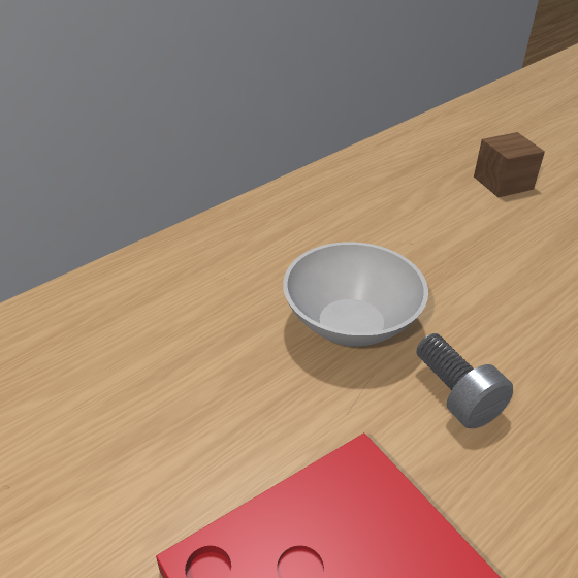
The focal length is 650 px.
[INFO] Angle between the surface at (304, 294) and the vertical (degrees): 38
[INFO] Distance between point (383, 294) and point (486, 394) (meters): 0.12
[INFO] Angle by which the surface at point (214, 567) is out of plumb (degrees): 90
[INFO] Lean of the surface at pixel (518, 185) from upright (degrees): 0
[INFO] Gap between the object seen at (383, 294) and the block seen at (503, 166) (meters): 0.17
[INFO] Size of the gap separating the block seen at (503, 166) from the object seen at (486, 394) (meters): 0.22
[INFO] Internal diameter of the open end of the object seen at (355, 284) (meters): 0.09
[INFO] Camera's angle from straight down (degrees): 50
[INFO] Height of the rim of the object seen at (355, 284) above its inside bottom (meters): 0.03
